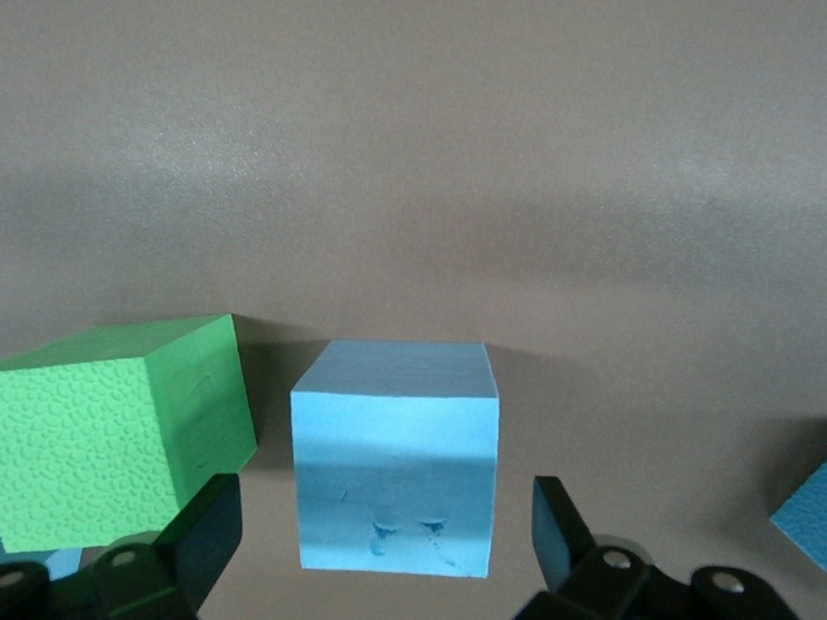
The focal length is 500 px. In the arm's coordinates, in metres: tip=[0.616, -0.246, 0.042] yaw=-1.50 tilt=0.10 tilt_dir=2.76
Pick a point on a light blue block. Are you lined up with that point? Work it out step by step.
Light blue block: at (394, 452)
Spot straight below the gripper: (386, 504)
Gap right in the picture ≈ 0.004 m
Gap up in the picture ≈ 0.024 m
Picture right, in the arm's axes = (cos(yaw), sin(yaw)) = (cos(-1.50), sin(-1.50)) = (0.071, -0.997)
Picture up, in the arm's axes = (-sin(yaw), cos(yaw)) = (0.997, 0.071)
Move = gap right × picture right + gap up × picture up = 0.004 × (0.071, -0.997) + 0.024 × (0.997, 0.071) = (0.024, -0.002) m
New position = tip + move = (0.616, -0.246) + (0.024, -0.002) = (0.640, -0.248) m
Length of the move = √(0.024² + (-0.002)²) = 0.024 m
Lined up (within 0.02 m)? 0.024 ≥ 0.02, so no
